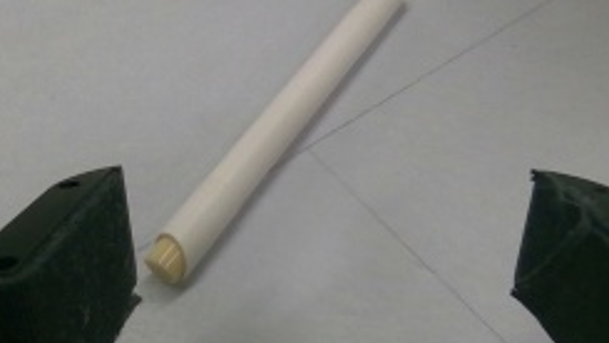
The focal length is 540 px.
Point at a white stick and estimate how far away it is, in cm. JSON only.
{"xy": [192, 229], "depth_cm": 14.1}
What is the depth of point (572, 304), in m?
0.087
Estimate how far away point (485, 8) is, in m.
0.208
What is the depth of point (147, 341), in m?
0.136
